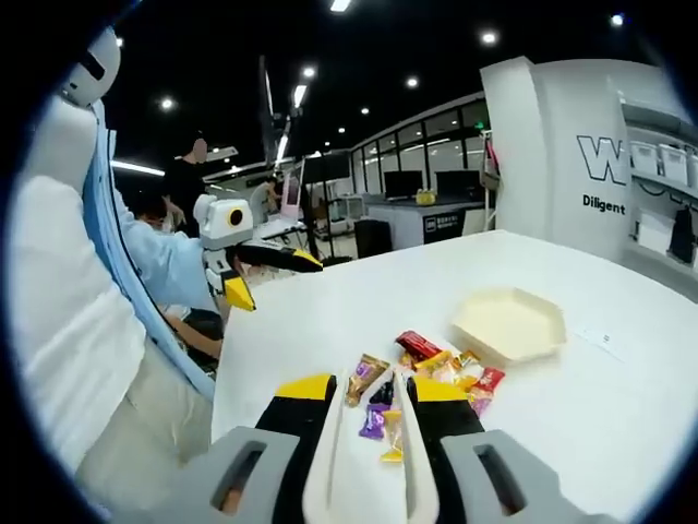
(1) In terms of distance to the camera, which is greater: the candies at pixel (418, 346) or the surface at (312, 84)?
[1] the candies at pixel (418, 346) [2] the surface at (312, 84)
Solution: 2
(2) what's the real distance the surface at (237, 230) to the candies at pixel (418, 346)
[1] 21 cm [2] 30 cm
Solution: 2
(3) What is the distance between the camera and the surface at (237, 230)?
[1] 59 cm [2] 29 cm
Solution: 2
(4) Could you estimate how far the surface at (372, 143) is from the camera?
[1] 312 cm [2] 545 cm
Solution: 2
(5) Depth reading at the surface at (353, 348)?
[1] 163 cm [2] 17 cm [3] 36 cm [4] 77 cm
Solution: 3
